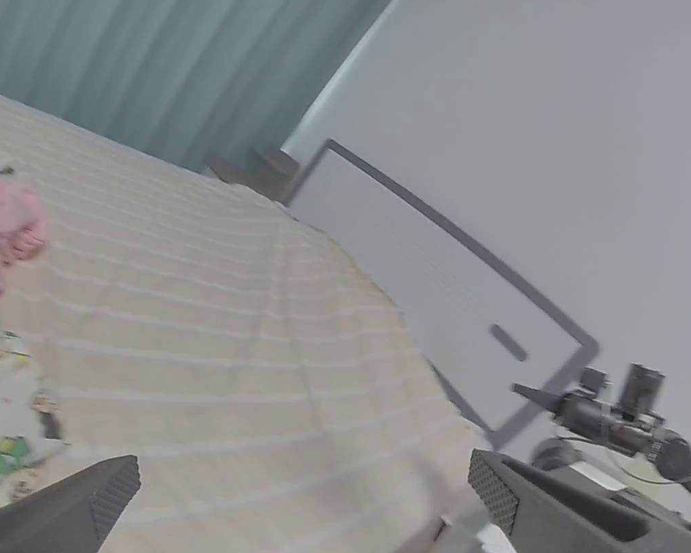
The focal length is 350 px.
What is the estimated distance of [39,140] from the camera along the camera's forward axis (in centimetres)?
72.7

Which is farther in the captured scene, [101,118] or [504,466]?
[101,118]

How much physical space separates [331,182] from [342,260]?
0.543 meters

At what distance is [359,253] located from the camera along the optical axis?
1488 millimetres

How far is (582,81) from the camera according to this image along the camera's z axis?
1099mm

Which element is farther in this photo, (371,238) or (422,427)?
(371,238)

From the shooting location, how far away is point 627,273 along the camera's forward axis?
36.60 inches

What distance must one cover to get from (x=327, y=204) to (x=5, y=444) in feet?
5.089

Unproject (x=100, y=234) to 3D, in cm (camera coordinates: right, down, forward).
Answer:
(-49.3, -9.0, 61.2)

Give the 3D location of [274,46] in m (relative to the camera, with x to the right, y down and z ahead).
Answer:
(-0.327, -1.152, 1.555)

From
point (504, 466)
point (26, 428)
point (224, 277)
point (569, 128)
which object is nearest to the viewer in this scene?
point (504, 466)

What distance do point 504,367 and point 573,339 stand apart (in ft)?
0.756

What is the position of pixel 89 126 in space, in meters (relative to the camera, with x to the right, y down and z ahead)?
(-1.084, -0.663, 1.220)

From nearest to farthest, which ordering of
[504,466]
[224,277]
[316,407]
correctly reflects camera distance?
[504,466] < [316,407] < [224,277]

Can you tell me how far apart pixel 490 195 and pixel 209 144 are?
54.84 inches

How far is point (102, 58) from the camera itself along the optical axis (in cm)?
108.9

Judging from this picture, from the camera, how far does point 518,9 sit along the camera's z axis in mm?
1288

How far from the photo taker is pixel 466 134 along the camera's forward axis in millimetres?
1336

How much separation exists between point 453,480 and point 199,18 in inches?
73.04

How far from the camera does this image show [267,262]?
102.1cm

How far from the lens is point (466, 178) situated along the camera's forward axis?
1299mm

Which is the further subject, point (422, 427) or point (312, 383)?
point (422, 427)

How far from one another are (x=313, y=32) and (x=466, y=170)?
1.106 meters
